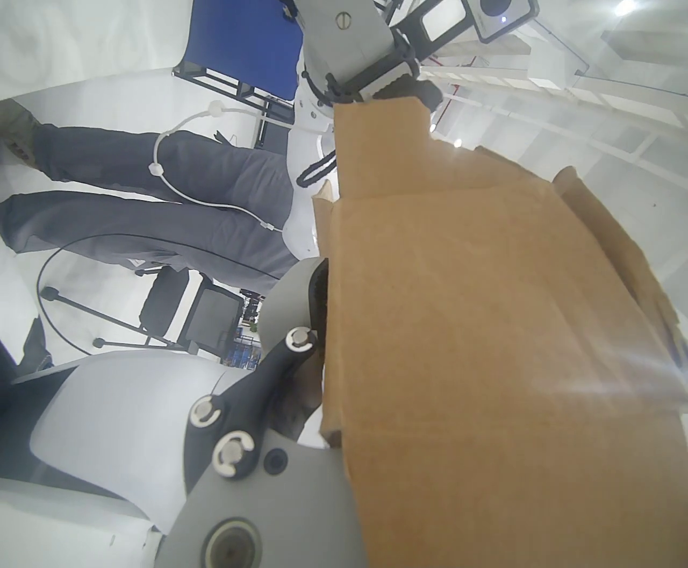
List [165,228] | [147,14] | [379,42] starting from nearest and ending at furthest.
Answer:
[379,42]
[147,14]
[165,228]

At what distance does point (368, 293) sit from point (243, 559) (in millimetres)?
62

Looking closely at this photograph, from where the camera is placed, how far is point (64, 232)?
631 mm

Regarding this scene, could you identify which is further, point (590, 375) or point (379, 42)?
point (379, 42)

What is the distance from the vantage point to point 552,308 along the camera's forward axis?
0.065m

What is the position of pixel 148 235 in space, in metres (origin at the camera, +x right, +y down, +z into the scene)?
(-0.481, -0.126, 0.651)

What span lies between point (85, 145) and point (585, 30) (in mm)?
6230

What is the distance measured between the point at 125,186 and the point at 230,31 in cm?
57.5

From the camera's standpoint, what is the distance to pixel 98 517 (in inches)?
10.04

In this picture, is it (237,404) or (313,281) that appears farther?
(313,281)

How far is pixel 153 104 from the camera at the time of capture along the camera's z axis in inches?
51.53

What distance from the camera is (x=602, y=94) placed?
327.4 centimetres

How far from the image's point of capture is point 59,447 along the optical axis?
0.262 m

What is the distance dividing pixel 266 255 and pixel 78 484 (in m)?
0.579

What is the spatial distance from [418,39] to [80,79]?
328mm

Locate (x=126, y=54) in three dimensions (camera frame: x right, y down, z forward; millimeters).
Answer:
(-252, -279, 281)

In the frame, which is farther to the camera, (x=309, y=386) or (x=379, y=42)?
(x=379, y=42)

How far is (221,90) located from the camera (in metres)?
1.556

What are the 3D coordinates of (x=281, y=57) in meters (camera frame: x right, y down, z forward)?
(-0.106, -0.454, 0.496)

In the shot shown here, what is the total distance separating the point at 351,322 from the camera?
0.220ft

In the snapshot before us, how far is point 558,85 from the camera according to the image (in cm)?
354.6

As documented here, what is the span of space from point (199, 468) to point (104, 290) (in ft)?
6.120

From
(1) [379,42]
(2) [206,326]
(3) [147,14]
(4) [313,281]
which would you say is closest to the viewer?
(4) [313,281]
